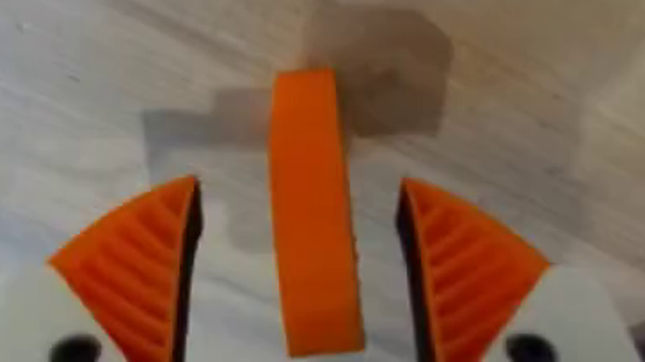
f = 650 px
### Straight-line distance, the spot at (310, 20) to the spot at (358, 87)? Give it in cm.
~3 centimetres.

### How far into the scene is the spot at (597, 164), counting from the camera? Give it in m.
~0.23 metres.

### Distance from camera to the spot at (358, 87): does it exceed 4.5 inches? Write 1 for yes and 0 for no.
1

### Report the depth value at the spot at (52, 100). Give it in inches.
~9 inches.

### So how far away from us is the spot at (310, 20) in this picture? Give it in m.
~0.20 metres.

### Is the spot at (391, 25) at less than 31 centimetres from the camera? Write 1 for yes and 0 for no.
1

